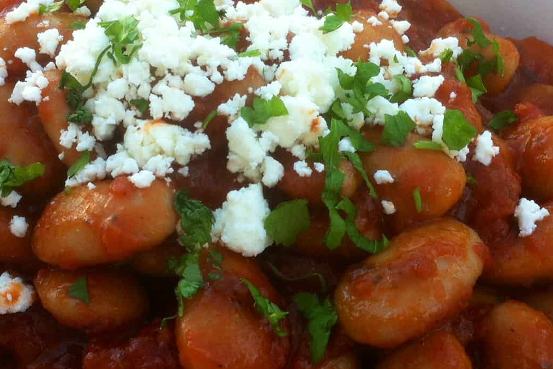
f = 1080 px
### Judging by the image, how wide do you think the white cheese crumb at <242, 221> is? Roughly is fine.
9 millimetres.

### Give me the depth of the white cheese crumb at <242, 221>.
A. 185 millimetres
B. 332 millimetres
A

